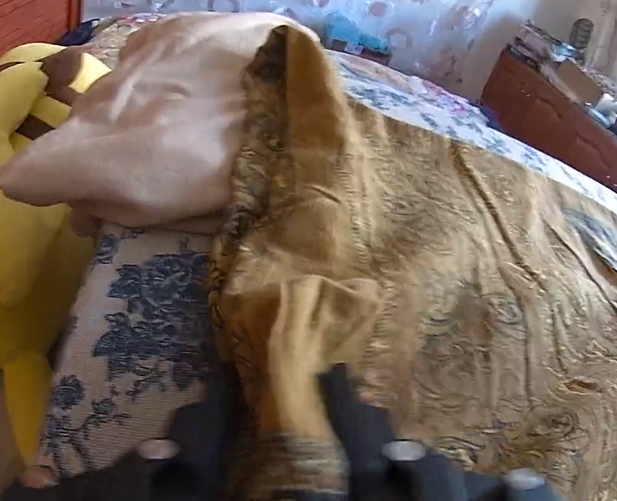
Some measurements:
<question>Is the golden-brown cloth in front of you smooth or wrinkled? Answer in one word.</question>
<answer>Wrinkled</answer>
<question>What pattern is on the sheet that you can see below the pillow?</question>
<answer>Dark blue flowers</answer>
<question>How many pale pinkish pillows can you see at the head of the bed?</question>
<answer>Just one</answer>
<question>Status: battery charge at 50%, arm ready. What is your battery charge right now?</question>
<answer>My battery charge is at 50%.</answer>
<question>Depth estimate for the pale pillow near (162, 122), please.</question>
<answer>16.0 centimetres</answer>
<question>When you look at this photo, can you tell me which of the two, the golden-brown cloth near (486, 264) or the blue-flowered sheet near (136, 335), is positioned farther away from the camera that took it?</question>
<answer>The golden-brown cloth</answer>
